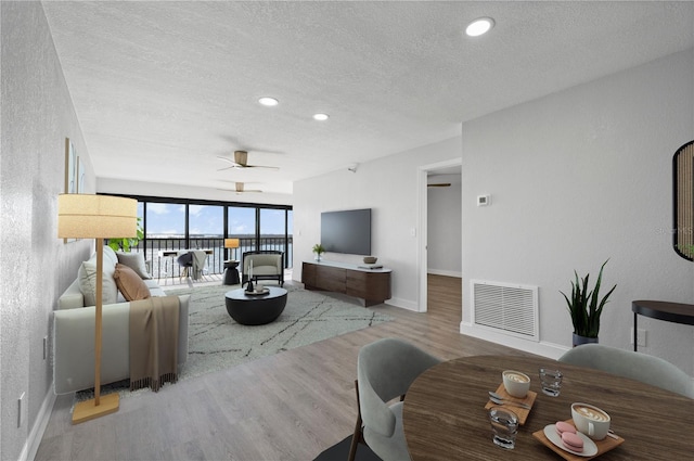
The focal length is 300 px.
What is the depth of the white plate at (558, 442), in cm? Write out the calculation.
Edges: (542, 430), (598, 451)
Actual size: about 15.1 cm
Size in pixels = sqrt((598 - 542)^2 + (451 - 430)^2) = 60 px
Depth = focal length * actual size / size in pixels = 300 * 15.1 / 60 = 75.5 cm
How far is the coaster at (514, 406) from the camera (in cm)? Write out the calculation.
Edges: (489, 397), (529, 415)
Actual size: about 14.2 cm
Size in pixels = sqrt((529 - 489)^2 + (415 - 397)^2) = 44 px
Depth = focal length * actual size / size in pixels = 300 * 14.2 / 44 = 96.8 cm
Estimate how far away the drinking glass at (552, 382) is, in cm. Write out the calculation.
Edges: (551, 369), (551, 396)
Actual size: about 9.6 cm
Size in pixels = 396 - 369 = 27 px
Depth = focal length * actual size / size in pixels = 300 * 9.6 / 27 = 106.7 cm
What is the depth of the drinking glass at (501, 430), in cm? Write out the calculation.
Edges: (503, 408), (503, 448)
Actual size: about 10.5 cm
Size in pixels = 448 - 408 = 40 px
Depth = focal length * actual size / size in pixels = 300 * 10.5 / 40 = 78.8 cm
